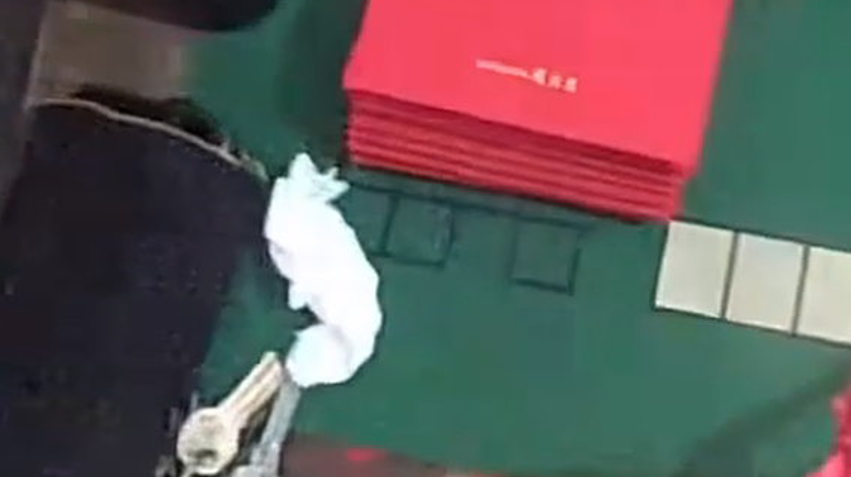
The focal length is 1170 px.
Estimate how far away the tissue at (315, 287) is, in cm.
50.2
